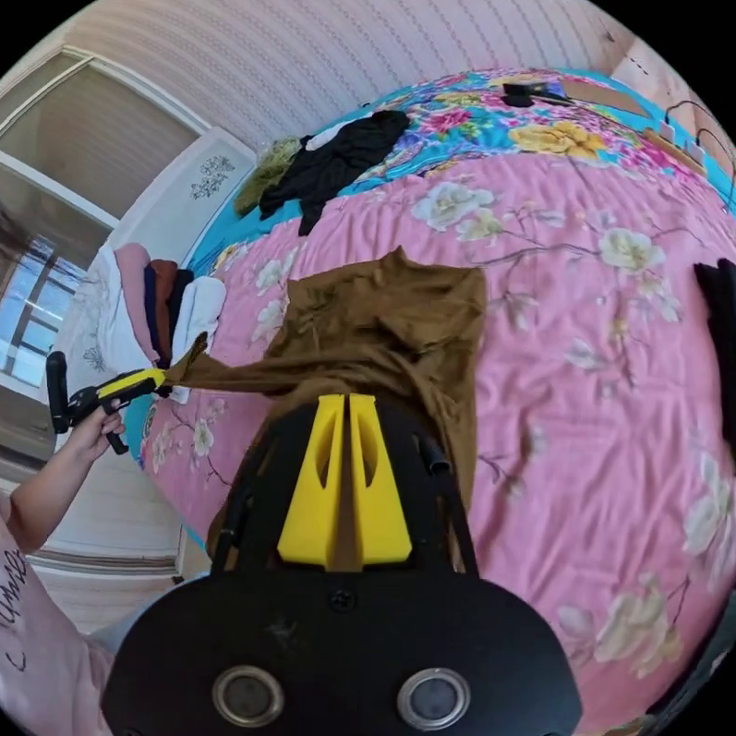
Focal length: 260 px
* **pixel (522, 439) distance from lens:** 21.0 centimetres
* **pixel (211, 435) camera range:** 44.8 centimetres
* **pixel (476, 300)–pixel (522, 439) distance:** 15.4 centimetres
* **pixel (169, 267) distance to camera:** 50.8 centimetres
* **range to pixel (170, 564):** 110.1 centimetres
